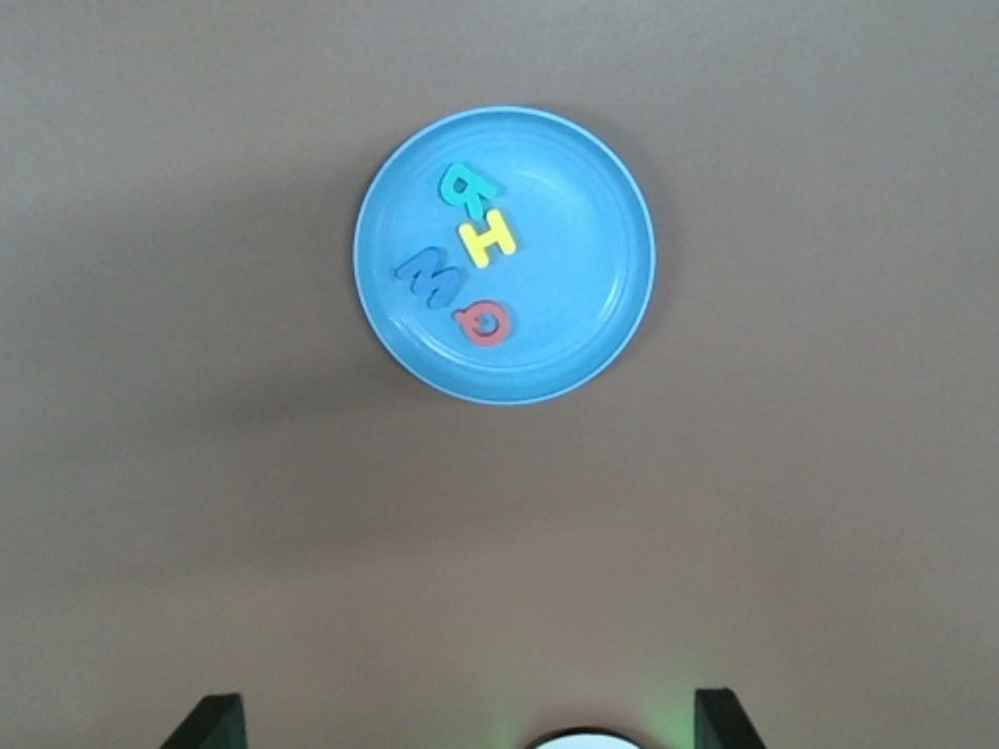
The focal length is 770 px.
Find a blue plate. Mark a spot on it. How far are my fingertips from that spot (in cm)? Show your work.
Where the fingertips would meet: pixel (472, 700), depth ≈ 16.4 cm
Blue plate: pixel (503, 251), depth ≈ 51.3 cm
Ahead = object depth − fingertip depth = 51.3 − 16.4 = 34.9 cm
Right of the fingertips ≈ -0.2 cm
Down from the fingertips ≈ -17.5 cm
Total distance = √(ahead² + right² + down²) = √(34.9² + (-0.2)² + (-17.5)²) = 39.0 cm
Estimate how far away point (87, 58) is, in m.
0.465
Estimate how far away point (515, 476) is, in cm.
59.4
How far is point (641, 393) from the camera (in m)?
0.565
